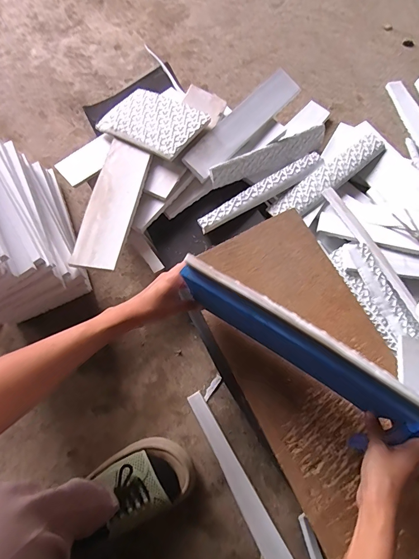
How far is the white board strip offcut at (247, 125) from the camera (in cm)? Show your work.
Edge pixels: (191, 171), (292, 79)
Physical size ≈ 24.7 cm
Apparent size = √((292 − 191)² + (171 − 79)²) = 137 px
Focal length ≈ 350 px
Depth = focal length × physical size / apparent size = 350 × 24.7 / 137 = 63.1 cm
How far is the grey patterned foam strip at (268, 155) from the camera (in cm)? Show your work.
Edge pixels: (211, 183), (323, 138)
Physical size ≈ 22.9 cm
Apparent size = √((323 − 211)² + (183 − 138)²) = 121 px
Depth = focal length × physical size / apparent size = 350 × 22.9 / 121 = 66.2 cm
